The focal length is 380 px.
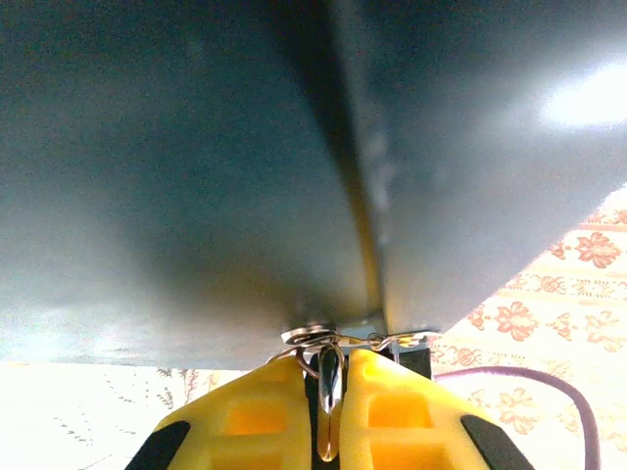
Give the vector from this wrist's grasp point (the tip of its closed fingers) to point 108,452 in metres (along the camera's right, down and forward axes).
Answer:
(-0.075, 0.042, 0.039)

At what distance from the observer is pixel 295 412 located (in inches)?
2.60

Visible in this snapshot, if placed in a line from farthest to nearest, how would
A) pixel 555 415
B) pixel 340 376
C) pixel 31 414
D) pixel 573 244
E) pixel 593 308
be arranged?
pixel 573 244, pixel 593 308, pixel 555 415, pixel 31 414, pixel 340 376

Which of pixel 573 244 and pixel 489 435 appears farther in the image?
pixel 573 244

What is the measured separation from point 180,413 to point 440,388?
0.05m

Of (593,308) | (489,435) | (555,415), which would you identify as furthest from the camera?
(593,308)

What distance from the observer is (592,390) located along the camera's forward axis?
590 mm

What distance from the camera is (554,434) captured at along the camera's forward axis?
576 mm

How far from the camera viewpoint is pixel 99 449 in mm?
129

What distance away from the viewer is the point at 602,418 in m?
0.57

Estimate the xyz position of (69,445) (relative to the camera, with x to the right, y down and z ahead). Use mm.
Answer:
(-76, 64, 116)

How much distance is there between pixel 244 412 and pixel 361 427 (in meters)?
0.02

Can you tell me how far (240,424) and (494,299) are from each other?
2.250 feet

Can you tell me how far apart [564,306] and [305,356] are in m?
0.70

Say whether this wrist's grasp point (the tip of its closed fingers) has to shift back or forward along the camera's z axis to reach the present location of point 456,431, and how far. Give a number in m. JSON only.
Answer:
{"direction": "back", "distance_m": 0.034}

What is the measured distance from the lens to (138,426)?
0.485 ft

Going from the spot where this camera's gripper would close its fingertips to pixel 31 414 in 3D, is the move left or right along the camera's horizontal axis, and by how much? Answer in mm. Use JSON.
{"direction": "left", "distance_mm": 80}

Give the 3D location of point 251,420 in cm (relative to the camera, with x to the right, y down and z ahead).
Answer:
(-1.2, 3.5, 7.2)

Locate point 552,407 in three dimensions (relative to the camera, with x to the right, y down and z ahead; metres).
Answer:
(0.367, 0.269, 0.589)

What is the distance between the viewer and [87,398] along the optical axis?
0.400 feet

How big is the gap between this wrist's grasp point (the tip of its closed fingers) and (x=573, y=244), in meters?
0.75

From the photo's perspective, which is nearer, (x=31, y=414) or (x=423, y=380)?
(x=423, y=380)

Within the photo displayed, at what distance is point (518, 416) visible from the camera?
0.59 meters

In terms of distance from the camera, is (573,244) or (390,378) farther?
(573,244)

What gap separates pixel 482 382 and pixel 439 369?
0.227 ft

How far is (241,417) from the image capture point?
0.234ft
